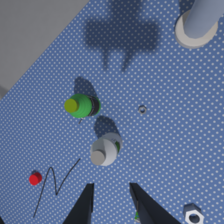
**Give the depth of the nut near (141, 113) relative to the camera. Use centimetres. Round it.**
43 centimetres

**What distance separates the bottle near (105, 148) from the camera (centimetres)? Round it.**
35 centimetres

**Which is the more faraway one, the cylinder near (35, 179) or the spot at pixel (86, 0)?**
The spot at pixel (86, 0)

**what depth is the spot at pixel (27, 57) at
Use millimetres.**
1508 millimetres

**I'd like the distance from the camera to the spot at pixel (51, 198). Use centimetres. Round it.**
51 centimetres

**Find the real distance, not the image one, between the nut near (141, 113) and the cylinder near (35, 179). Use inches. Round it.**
15 inches

